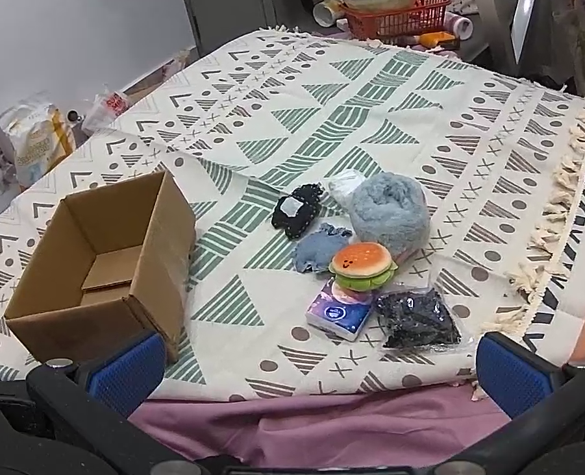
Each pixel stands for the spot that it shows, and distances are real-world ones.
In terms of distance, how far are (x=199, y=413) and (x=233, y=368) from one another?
54mm

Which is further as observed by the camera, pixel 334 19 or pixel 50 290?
pixel 334 19

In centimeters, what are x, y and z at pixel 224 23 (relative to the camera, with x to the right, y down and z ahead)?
(-28.0, -84.9, 179.4)

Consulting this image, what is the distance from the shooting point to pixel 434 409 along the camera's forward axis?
1.277ft

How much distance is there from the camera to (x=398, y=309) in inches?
16.55

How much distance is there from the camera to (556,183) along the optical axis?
1.734 feet

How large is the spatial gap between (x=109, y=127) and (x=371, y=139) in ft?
1.597

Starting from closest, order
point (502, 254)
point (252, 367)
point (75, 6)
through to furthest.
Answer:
point (252, 367), point (502, 254), point (75, 6)

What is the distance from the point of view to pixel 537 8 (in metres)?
0.948

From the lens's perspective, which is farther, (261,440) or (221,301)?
(221,301)

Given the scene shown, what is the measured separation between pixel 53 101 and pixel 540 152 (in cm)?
156.7

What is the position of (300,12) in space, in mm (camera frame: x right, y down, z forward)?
(15, -522, 1045)

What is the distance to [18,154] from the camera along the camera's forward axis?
137.5 centimetres

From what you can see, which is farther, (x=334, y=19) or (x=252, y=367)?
(x=334, y=19)

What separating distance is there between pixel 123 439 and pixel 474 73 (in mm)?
773

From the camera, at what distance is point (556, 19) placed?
0.873 m

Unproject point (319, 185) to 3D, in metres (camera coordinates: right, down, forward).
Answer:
(0.031, -0.060, 0.560)

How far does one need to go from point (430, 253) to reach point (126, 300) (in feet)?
0.981

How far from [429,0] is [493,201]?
53.8 centimetres

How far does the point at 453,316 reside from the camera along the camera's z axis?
0.423m

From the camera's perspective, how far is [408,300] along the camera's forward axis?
1.404 ft

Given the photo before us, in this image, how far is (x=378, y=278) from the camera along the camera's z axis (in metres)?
0.426

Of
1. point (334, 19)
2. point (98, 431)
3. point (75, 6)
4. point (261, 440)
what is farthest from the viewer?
point (75, 6)
